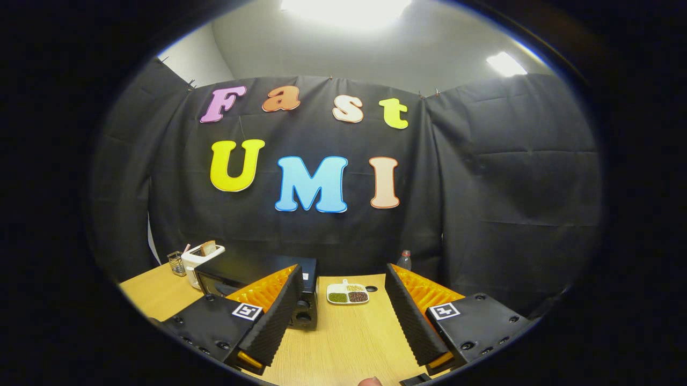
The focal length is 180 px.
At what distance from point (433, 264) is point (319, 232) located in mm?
641

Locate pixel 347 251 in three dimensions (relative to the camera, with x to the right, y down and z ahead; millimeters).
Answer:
(-4, 300, 866)

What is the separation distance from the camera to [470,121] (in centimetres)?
67.0

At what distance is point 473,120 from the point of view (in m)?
0.647

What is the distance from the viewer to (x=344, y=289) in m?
0.599

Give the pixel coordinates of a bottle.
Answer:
[405, 260]

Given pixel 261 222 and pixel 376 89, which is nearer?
pixel 261 222

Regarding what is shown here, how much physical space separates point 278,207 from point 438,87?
1.733m

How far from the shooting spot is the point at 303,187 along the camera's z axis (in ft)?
2.766

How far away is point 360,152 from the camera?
93.2 centimetres

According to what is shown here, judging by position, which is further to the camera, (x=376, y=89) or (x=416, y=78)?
(x=416, y=78)

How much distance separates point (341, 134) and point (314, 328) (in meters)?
1.010

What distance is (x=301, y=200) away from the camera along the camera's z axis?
0.836 m

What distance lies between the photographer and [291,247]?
80.5cm

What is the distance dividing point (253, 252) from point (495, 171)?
103.1 cm

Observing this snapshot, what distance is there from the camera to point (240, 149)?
776 mm

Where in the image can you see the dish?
[348,293]

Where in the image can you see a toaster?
(198, 259)

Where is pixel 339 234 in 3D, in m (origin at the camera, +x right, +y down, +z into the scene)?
(-0.044, 0.195, 0.866)

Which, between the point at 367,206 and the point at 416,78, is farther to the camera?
the point at 416,78

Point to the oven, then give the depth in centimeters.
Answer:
(266, 269), 42.1 centimeters
